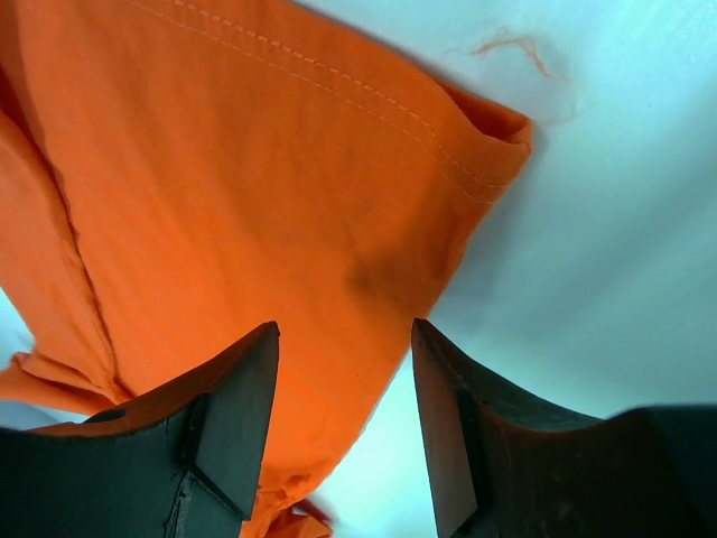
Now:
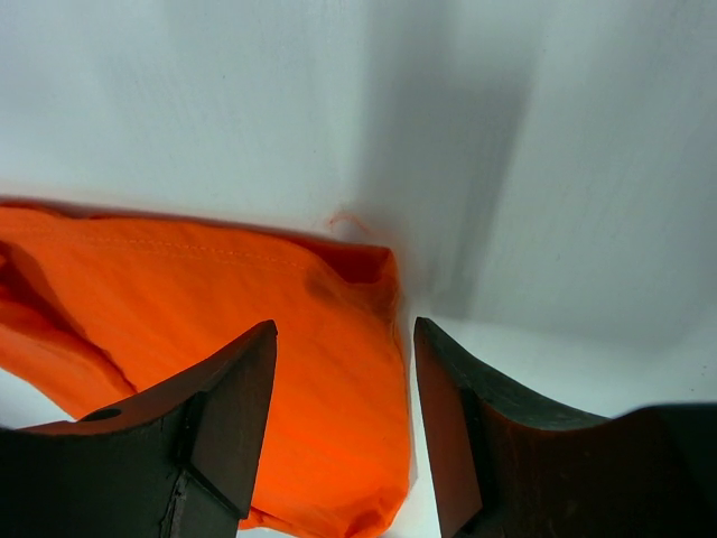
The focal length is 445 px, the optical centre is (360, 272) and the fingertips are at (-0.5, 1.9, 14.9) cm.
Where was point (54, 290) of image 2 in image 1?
[23, 58]
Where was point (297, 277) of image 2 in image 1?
[383, 123]
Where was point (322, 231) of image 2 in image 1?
[460, 62]
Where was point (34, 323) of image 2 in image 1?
out of view
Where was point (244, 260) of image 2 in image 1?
[323, 78]
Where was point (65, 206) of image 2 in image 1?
out of view
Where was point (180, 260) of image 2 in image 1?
[231, 55]
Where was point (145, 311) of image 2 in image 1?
[141, 124]
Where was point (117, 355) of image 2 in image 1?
[71, 182]
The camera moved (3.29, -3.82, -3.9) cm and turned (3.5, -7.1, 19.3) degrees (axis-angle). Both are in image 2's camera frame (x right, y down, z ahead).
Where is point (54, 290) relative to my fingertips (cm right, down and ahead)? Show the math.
Match in image 1: (23, 58)
Lens distortion: small
With the camera's turn undone = (23, 58) rotated by (-3.5, 7.1, -19.3) degrees = (66, 207)
Parallax in y = 207 - 290 = -83 px
Pixels from centre = 207 - 272 = -65 px
Depth = (focal length * move down - pixels from centre * move ahead) / parallax = (445 * (-3.82) - (-65) * (-3.9)) / (-83) = (-1699.9 - 253.5) / (-83) = -1953.4 / (-83) = 23.5 cm
Right of the camera ~ -16.4 cm
Down from the camera ~ 1.0 cm
Offset = (right, down, depth) - fingertips = (-16.4, 1.0, 23.5) - (-0.5, 1.9, 14.9) = (-15.9, -0.9, 8.6) cm
Would closing now pinch that exact spot? no
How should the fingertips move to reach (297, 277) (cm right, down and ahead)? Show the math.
Match in image 1: (383, 123)
Lens distortion: small
With the camera's turn undone = (383, 123) rotated by (-3.5, 7.1, -19.3) degrees = (391, 143)
Parallax in y = 143 - 277 = -134 px
Pixels from centre = 143 - 272 = -129 px
Depth = (focal length * move down - pixels from centre * move ahead) / parallax = (445 * (-3.82) - (-129) * (-3.9)) / (-134) = (-1699.9 - 503.1) / (-134) = -2203 / (-134) = 16.4 cm
Right of the camera = (x - centre x) * depth / focal length = (297 - 360) * 16.4 / 445 = -2.3 cm
Down from the camera = (y - centre y) * depth / focal length = (277 - 272) * 16.4 / 445 = 0.2 cm
Offset = (right, down, depth) - fingertips = (-2.3, 0.2, 16.4) - (-0.5, 1.9, 14.9) = (-1.8, -1.7, 1.5) cm
Would closing now pinch that exact spot? no
